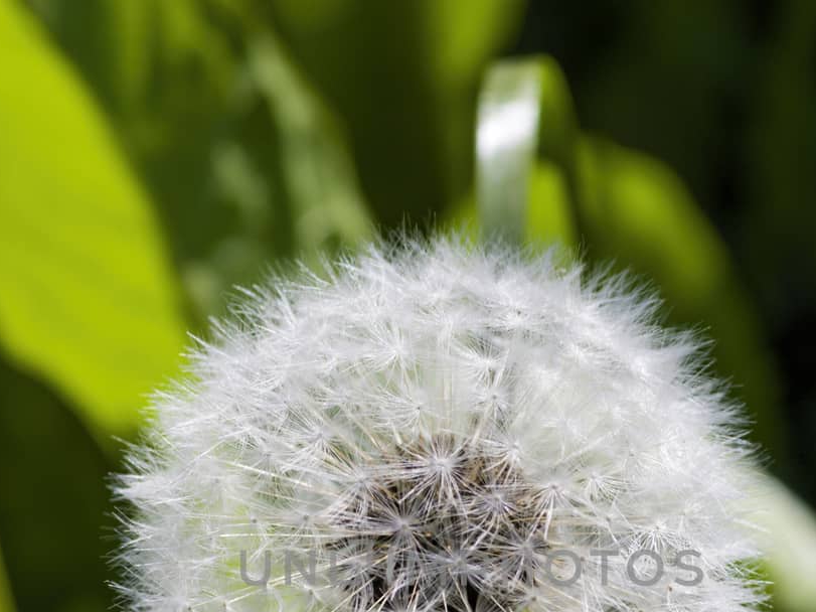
Give the depth of the dark center of seed head at 440,542 relative to the camera.
Options: 96.0 cm | 15.9 cm | 52.7 cm | 29.0 cm
15.9 cm
What's the depth of the dandelion seed at 444,550 in this frame?
Options: 28.7 cm | 15.9 cm
15.9 cm
